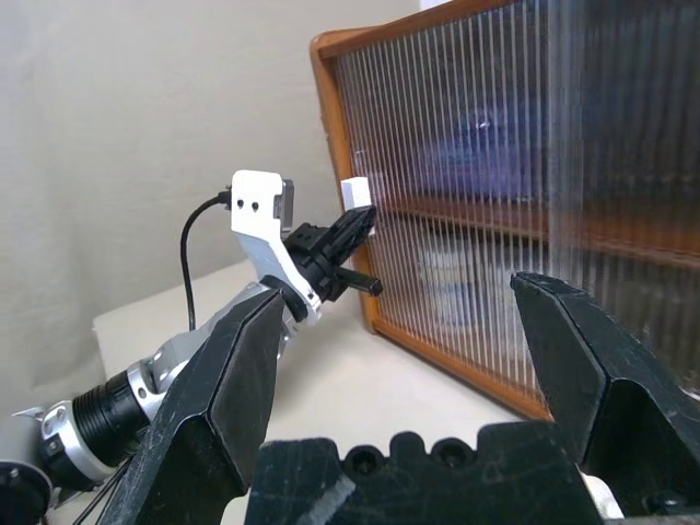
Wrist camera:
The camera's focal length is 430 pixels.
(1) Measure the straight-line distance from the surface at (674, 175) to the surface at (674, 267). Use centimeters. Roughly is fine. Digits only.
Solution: 5
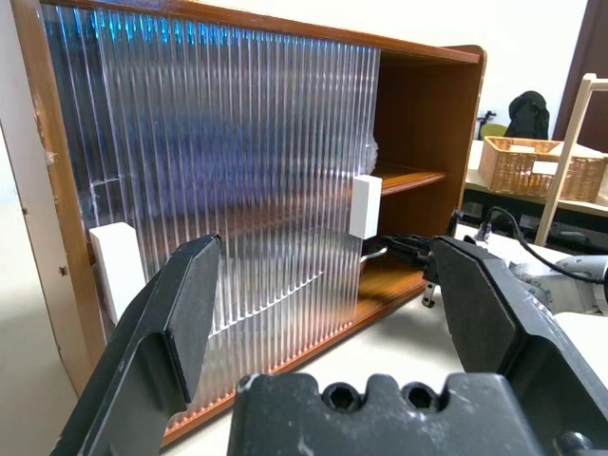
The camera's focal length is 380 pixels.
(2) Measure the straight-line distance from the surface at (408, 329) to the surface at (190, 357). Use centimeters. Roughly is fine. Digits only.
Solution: 38
